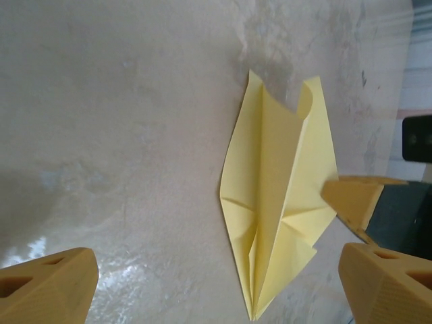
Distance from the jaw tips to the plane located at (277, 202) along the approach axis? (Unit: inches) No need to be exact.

approx. 3 in

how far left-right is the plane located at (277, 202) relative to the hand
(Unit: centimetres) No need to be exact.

right: 4 cm

